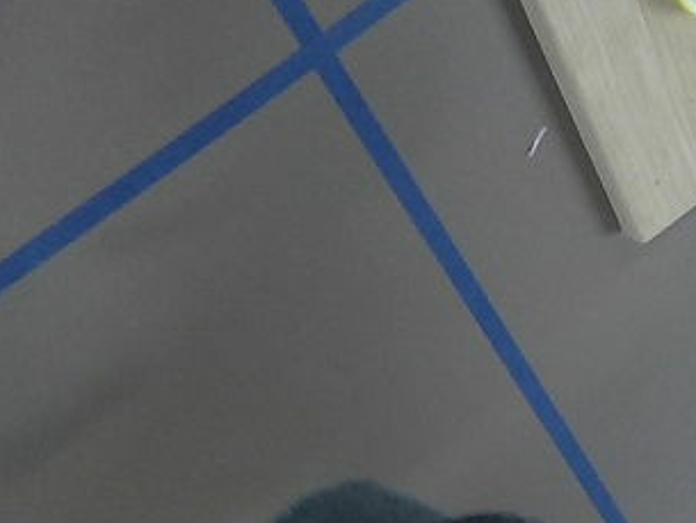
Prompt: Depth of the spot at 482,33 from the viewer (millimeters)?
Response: 423 mm

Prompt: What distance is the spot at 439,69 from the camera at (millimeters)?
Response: 423 mm

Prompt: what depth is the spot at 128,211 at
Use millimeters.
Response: 402 mm

